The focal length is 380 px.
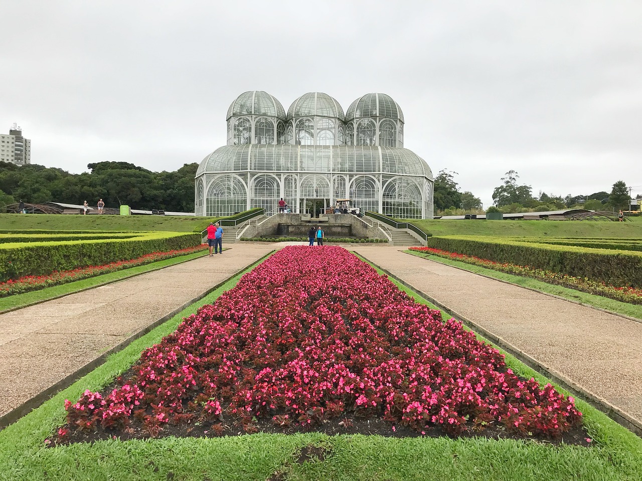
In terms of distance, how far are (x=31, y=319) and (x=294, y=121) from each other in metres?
43.6

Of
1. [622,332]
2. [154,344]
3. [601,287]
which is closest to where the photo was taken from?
[154,344]

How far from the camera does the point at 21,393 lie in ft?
10.7

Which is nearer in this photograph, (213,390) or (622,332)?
(213,390)

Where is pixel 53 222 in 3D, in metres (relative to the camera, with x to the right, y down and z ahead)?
(-21.60, -1.48, 30.97)

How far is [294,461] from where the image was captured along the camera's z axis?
2428mm

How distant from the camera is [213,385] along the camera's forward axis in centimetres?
326

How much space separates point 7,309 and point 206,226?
22005 mm

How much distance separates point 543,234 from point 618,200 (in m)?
48.1

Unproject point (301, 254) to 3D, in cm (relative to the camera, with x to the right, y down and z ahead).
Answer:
(-75, 52, 1448)

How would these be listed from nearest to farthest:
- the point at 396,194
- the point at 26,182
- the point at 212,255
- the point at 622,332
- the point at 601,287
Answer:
the point at 622,332
the point at 601,287
the point at 212,255
the point at 396,194
the point at 26,182

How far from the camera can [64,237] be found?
46.5 ft

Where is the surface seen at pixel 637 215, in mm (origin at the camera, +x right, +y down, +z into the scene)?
(39456, -3155, 47781)

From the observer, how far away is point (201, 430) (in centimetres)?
282

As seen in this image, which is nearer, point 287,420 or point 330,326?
point 287,420

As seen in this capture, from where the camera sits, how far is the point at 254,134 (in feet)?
153

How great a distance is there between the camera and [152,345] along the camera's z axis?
451 cm

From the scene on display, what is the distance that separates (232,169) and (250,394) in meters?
39.6

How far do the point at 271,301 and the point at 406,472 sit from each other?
4.24 metres

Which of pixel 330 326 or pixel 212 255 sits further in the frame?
pixel 212 255

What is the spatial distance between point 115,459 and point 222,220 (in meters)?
28.7

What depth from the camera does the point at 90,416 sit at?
111 inches

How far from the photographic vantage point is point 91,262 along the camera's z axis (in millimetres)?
11258
